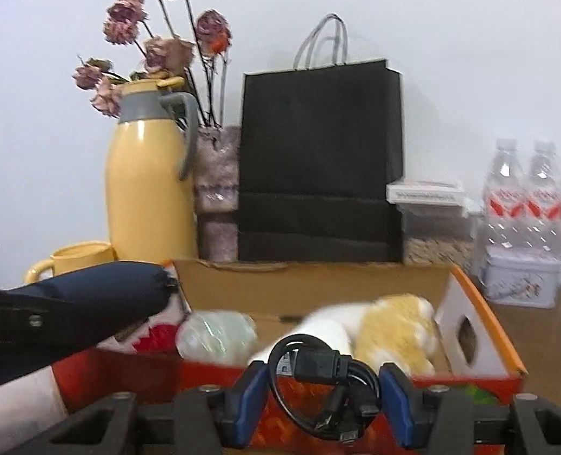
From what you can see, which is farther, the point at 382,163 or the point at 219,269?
the point at 382,163

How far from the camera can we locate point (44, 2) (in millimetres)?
1041

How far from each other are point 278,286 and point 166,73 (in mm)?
388

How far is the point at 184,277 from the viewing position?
1.537 ft

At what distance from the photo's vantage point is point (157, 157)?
0.552 meters

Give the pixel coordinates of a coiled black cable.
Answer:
(322, 379)

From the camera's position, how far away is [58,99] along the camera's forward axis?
3.400ft

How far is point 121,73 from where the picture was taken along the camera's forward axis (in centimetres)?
89.6

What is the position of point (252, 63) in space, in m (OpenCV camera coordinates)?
(-0.060, -0.317, 0.734)

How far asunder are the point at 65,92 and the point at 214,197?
2.372ft

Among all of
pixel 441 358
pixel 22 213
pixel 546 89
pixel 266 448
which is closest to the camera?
pixel 266 448

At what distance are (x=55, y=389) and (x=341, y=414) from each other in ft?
0.728

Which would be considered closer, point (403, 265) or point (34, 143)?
point (403, 265)

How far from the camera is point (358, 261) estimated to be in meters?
0.575

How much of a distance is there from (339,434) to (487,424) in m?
0.064

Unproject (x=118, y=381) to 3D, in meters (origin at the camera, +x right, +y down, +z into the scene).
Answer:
(-0.112, 0.100, 0.241)

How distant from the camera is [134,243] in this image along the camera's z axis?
0.556 meters

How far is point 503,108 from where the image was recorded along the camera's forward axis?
54.6cm
